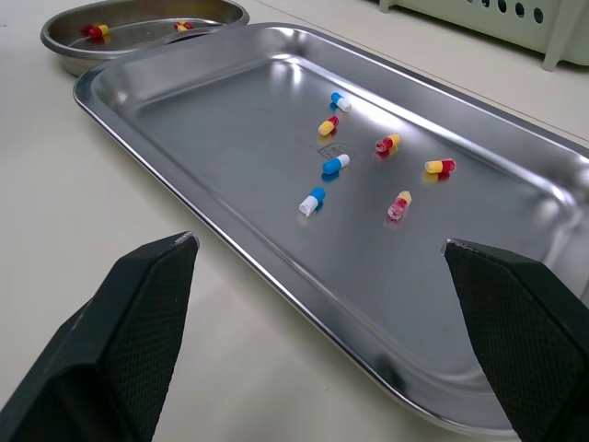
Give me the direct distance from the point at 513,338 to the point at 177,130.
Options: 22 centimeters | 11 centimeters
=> 22 centimeters
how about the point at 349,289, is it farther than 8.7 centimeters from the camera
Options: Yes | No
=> Yes
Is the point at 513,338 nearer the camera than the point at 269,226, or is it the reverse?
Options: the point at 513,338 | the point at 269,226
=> the point at 513,338
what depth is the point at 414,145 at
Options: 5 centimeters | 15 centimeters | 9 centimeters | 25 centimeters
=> 25 centimeters
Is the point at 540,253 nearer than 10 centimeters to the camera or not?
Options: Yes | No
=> No
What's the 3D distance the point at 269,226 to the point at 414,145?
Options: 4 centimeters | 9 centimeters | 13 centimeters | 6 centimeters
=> 13 centimeters
